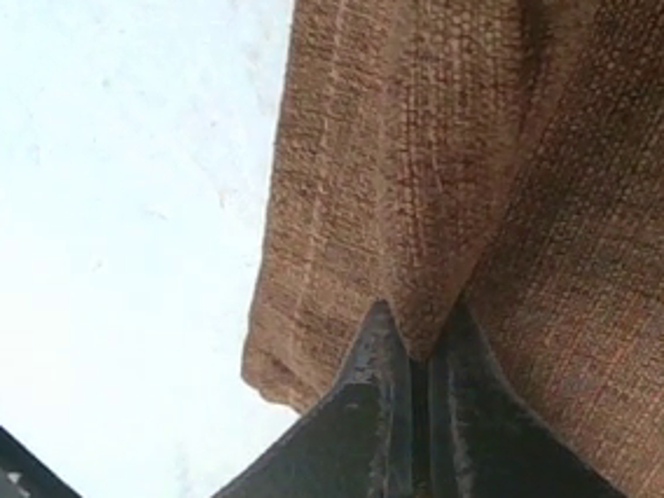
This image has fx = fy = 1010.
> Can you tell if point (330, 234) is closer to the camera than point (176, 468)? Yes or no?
Yes
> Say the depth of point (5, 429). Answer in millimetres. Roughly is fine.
335
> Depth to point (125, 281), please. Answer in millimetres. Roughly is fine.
237
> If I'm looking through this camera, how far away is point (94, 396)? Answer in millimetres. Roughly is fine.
284
